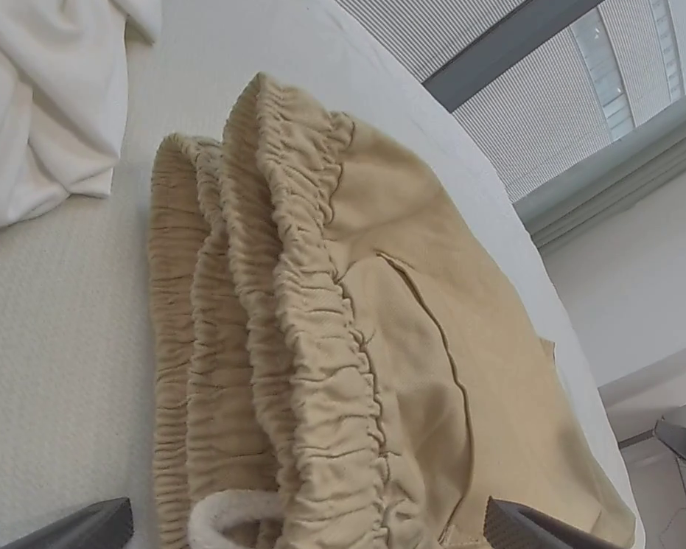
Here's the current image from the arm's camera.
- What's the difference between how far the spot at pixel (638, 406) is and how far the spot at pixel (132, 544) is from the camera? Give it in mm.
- 1726 mm
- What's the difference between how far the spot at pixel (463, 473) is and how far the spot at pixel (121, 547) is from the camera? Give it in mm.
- 44 mm
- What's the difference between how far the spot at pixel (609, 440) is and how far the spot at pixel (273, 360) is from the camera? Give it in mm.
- 632 mm
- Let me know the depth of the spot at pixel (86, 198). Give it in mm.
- 104 mm
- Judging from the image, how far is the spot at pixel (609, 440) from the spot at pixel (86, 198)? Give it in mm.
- 983 mm
